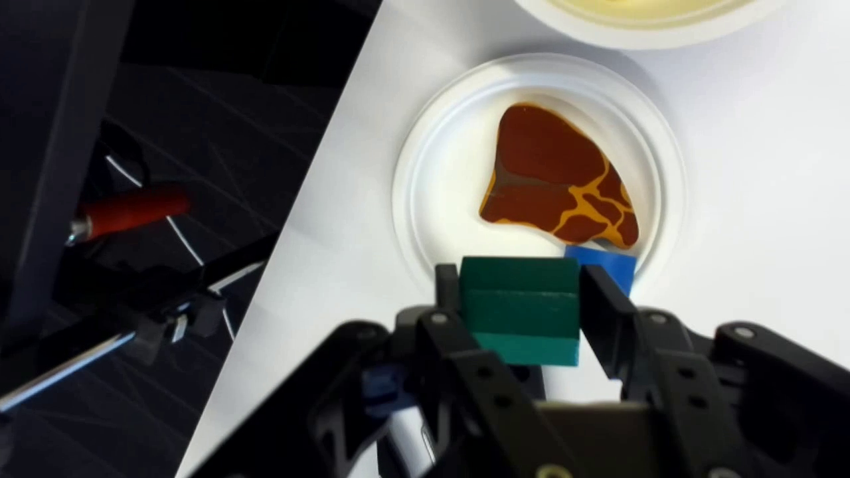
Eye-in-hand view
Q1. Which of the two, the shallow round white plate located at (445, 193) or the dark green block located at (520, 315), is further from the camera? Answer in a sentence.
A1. In this photo, of the shallow round white plate located at (445, 193) and the dark green block located at (520, 315), the more distant one is the shallow round white plate.

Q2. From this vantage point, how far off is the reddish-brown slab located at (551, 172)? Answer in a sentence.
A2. The range from the camera to the reddish-brown slab located at (551, 172) is 25 cm.

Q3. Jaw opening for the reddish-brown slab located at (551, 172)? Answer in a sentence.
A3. The span of the reddish-brown slab located at (551, 172) from edge to edge is 7 cm.

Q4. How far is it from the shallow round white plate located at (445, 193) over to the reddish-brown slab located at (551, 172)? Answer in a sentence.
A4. The distance of the shallow round white plate located at (445, 193) from the reddish-brown slab located at (551, 172) is about 6 cm.

